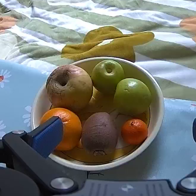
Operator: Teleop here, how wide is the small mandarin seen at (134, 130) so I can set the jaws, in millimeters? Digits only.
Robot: 36
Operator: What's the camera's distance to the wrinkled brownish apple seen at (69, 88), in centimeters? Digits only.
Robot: 30.2
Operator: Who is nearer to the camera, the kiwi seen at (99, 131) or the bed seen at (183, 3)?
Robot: kiwi
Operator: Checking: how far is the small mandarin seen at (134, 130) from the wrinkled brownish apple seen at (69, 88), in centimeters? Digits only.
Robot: 10.6
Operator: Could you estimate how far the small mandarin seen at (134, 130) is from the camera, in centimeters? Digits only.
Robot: 28.1
